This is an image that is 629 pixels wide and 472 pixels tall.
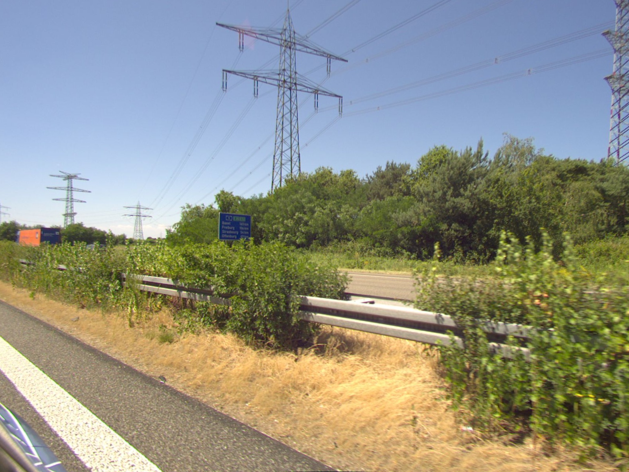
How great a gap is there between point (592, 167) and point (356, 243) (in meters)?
24.5

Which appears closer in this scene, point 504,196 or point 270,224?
point 504,196

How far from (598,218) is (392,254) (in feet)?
50.6

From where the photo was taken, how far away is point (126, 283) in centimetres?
865

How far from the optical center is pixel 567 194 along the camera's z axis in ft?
96.3

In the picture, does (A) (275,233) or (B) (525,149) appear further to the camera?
(A) (275,233)

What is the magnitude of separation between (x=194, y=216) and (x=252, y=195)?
1375 cm

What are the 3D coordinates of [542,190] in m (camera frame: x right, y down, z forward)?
(15.13, -2.90, 25.32)

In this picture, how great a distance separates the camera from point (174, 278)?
7878mm

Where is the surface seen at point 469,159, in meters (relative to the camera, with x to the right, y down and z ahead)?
(11.67, -5.57, 28.87)

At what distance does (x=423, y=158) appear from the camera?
47970 millimetres

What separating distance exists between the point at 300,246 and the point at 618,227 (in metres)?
29.5

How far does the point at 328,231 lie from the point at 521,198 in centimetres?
1804

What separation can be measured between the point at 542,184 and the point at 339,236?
710 inches

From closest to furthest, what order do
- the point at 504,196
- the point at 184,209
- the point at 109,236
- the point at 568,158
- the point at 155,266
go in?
the point at 155,266, the point at 109,236, the point at 504,196, the point at 568,158, the point at 184,209

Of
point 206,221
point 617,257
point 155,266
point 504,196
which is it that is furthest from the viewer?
point 206,221

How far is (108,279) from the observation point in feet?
29.8

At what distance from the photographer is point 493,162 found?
2920 centimetres

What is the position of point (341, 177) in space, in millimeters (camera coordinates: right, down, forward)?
(4316, -8964, 62174)

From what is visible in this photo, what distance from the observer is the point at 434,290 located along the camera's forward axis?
4503 mm

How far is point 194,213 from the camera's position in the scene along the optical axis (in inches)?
2295

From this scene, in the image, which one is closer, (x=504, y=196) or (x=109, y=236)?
(x=109, y=236)

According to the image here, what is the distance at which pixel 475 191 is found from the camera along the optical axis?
25518mm
